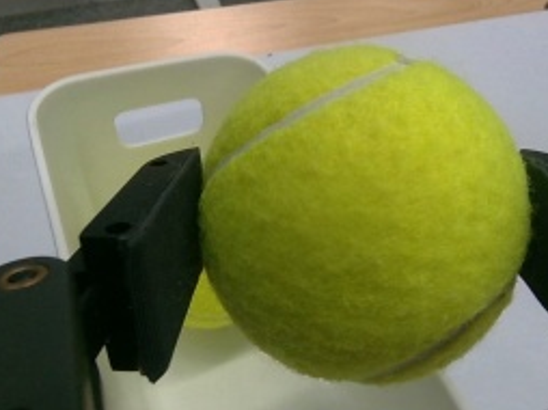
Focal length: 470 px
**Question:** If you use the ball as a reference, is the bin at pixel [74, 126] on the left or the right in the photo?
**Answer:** left

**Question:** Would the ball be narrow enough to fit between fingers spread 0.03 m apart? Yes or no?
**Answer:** no

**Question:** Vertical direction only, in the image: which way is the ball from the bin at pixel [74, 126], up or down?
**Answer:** down

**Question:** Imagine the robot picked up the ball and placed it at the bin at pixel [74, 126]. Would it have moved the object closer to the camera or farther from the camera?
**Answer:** farther

